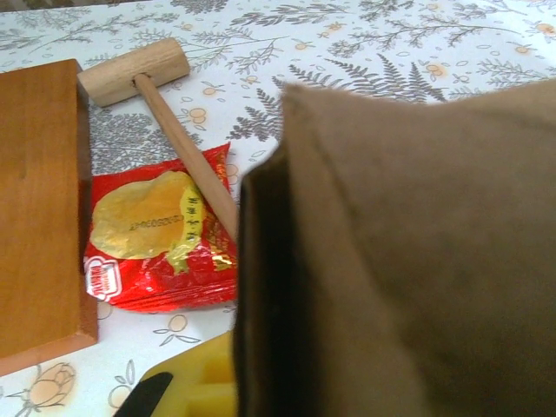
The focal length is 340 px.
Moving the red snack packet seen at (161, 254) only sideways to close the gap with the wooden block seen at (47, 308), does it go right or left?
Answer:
left
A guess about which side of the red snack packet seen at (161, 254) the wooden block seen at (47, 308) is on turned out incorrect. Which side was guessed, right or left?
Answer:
right
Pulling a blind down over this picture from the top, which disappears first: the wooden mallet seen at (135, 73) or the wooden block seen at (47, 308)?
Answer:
the wooden mallet
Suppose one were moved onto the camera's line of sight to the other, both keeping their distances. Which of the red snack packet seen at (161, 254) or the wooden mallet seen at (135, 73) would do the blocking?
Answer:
the red snack packet
